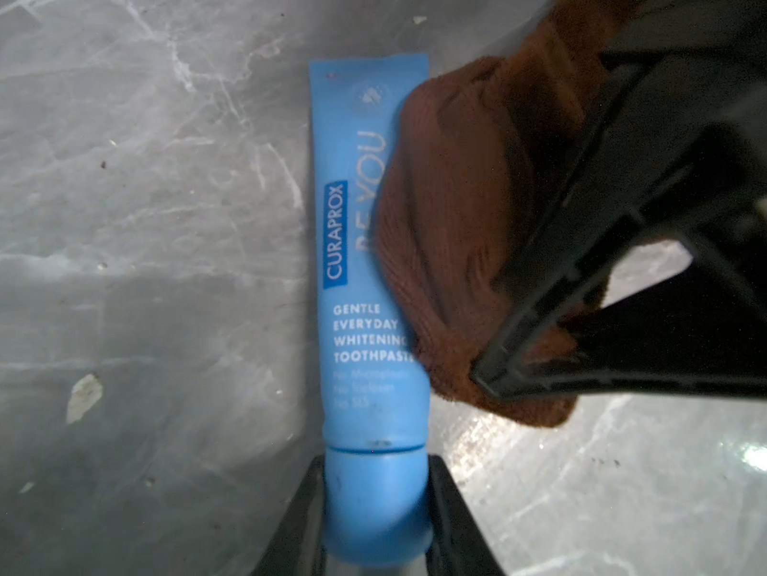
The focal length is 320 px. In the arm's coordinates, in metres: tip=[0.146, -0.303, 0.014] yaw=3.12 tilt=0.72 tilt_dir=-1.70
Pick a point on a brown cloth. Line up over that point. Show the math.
Brown cloth: at (456, 224)
Spot straight below the gripper: (386, 470)
Offset right in the image ≈ 0.016 m
Offset up in the image ≈ 0.062 m
Image right, in the arm's axes = (cos(yaw), sin(yaw)) = (cos(3.12), sin(3.12)) = (-1.000, 0.022)
Image up, in the arm's axes = (-sin(yaw), cos(yaw)) = (-0.022, -1.000)
Move = offset right × image right + offset up × image up = 0.016 × (-1.000, 0.022) + 0.062 × (-0.022, -1.000) = (-0.017, -0.062) m
Goal = tip + move = (0.146, -0.303) + (-0.017, -0.062) = (0.129, -0.365) m
Distance to move = √((-0.017)² + (-0.062)²) = 0.064 m
Lined up to begin with (within 0.02 m)? 0.064 ≥ 0.02, so no
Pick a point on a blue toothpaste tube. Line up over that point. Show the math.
Blue toothpaste tube: at (366, 299)
Spot straight below the gripper: (386, 470)
Offset right in the image ≈ -0.008 m
Offset up in the image ≈ 0.045 m
Image right, in the arm's axes = (cos(yaw), sin(yaw)) = (cos(3.12), sin(3.12)) = (-1.000, 0.022)
Image up, in the arm's axes = (-sin(yaw), cos(yaw)) = (-0.022, -1.000)
Move = offset right × image right + offset up × image up = -0.008 × (-1.000, 0.022) + 0.045 × (-0.022, -1.000) = (0.007, -0.045) m
Goal = tip + move = (0.146, -0.303) + (0.007, -0.045) = (0.153, -0.348) m
Distance to move = √(0.007² + (-0.045)²) = 0.046 m
Lined up to begin with (within 0.02 m)? 0.046 ≥ 0.02, so no
